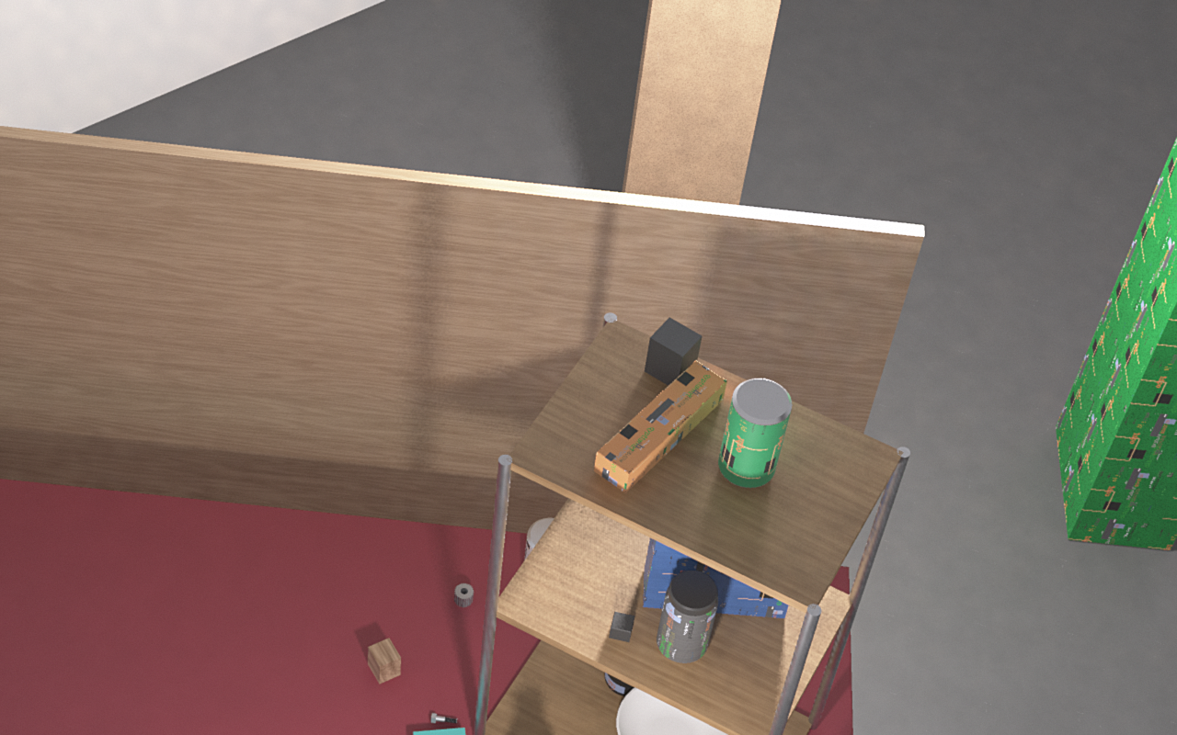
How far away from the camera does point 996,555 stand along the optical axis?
13.410 ft

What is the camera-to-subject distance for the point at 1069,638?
397.3cm

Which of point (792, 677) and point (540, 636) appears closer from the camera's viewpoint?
point (792, 677)

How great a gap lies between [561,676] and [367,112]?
2226mm

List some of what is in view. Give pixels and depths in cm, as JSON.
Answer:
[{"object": "block", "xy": [622, 627], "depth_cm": 251.1}]

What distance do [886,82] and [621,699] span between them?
2.549 meters

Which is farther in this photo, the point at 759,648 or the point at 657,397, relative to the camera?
the point at 759,648

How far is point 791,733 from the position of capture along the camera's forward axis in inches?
110.64

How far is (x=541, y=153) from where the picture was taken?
4.719 m

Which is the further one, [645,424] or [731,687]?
[731,687]

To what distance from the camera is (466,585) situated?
291.0 centimetres

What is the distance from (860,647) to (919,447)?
0.525 metres

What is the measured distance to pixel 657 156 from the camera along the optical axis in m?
4.165

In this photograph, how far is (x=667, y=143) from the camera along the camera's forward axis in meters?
4.137

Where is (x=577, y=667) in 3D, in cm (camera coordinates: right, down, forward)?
(-1.5, 41.7, 284.9)

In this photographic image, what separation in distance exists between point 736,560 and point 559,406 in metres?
0.284

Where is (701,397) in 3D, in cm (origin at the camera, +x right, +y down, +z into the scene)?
(12.9, 3.4, 235.0)

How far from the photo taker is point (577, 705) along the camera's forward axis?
2809 mm
